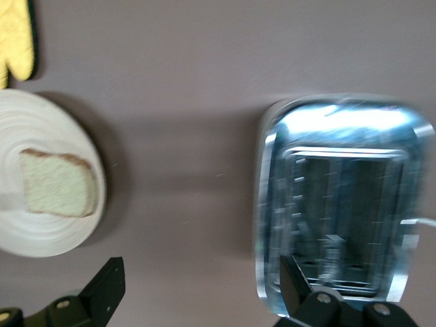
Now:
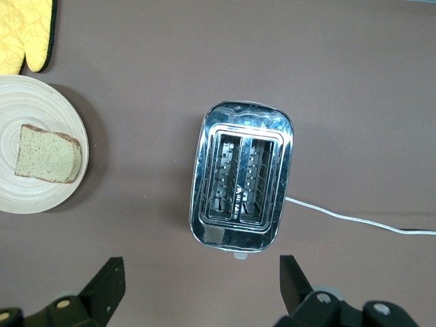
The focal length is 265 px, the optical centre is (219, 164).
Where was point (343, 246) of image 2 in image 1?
out of view
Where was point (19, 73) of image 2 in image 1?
[5, 85]
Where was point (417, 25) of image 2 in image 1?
out of view
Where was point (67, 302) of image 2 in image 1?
on the gripper
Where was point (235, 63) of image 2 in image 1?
[291, 24]
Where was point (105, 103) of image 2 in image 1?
[116, 108]
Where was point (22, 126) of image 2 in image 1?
[22, 152]
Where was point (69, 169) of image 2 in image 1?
[84, 200]
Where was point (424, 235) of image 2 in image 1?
out of view
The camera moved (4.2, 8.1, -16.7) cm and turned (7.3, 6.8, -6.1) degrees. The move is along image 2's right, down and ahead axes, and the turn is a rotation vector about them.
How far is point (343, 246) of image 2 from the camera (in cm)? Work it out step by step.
Match in image 1: out of view, so can't triangulate
Depth ≈ 62.2 cm
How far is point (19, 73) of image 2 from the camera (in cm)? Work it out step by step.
Match in image 1: (5, 85)
Lens distortion: small
Without the rotation = (5, 85) rotated by (-7.3, -6.8, 6.1) degrees = (-34, 89)
Disparity in x = -34 − 19 = -53 px
Pixels from centre = -34 − 219 = -253 px
Depth = (focal length × move right − pixels from centre × move ahead) / disparity = (265 × 4.2 − (-253) × (-16.7)) / (-53) = (1113 − 4225.1) / (-53) = -3112.1 / (-53) = 58.7 cm
